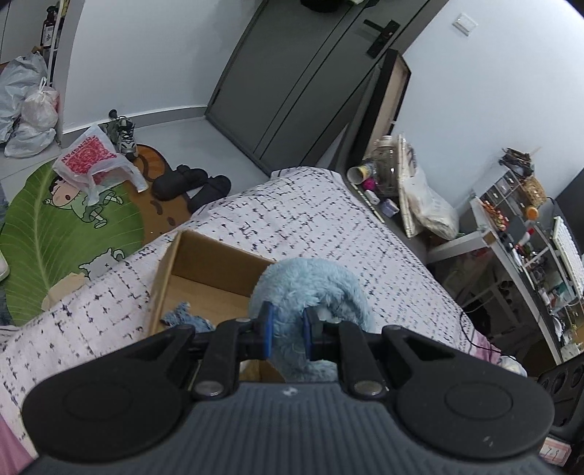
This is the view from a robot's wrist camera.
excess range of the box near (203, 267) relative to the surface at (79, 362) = 12.3 centimeters
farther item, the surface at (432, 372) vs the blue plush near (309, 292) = The blue plush near (309, 292)
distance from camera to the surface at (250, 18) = 105.4 centimeters
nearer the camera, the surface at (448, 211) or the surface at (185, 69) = The surface at (448, 211)
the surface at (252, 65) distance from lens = 121.5 centimeters
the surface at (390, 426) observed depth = 4.5 centimeters
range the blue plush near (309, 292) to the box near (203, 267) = 21.5 centimeters
